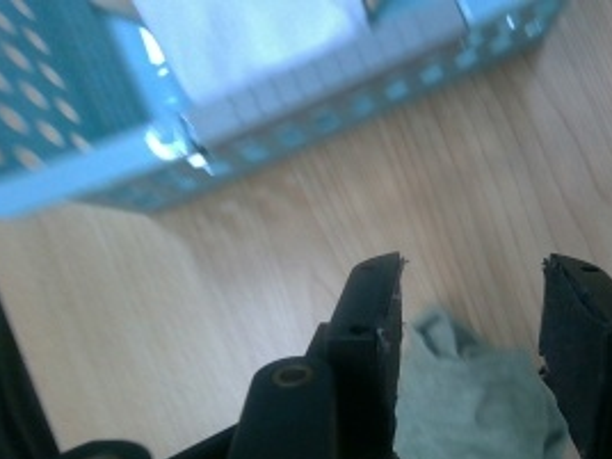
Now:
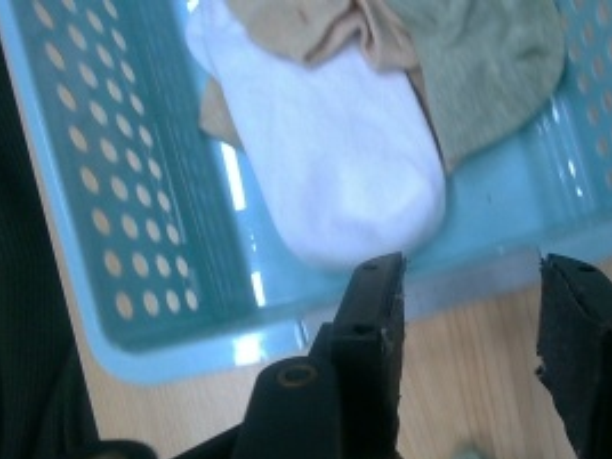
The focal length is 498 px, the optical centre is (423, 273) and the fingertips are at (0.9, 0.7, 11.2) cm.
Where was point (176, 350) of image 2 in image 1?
[49, 169]
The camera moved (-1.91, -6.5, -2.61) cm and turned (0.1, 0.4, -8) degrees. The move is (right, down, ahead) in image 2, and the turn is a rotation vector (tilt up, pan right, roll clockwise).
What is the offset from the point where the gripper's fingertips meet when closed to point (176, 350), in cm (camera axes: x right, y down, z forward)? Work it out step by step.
In image 1: (49, 169)
Lens distortion: small
Corrected for the turn = (49, 169) rotated by (-0.1, -0.4, 8) degrees = (62, 118)
Shift in y = 118 - 350 = -232 px
Pixels from centre = 118 - 273 = -155 px
Depth = (focal length · move down - pixels from centre · move ahead) / shift = (498 · (-6.5) - (-155) · (-2.61)) / (-232) = (-3237 - 404.55) / (-232) = -3641.55 / (-232) = 15.7 cm
Right of the camera = (x - centre x) · depth / focal length = (176 - 423) · 15.7 / 498 = -7.8 cm
Down from the camera = (y - centre y) · depth / focal length = (350 - 273) · 15.7 / 498 = 2.4 cm
Offset = (right, down, depth) - fingertips = (-7.8, 2.4, 15.7) - (0.9, 0.7, 11.2) = (-8.7, 1.7, 4.5) cm
Between the fingers? no
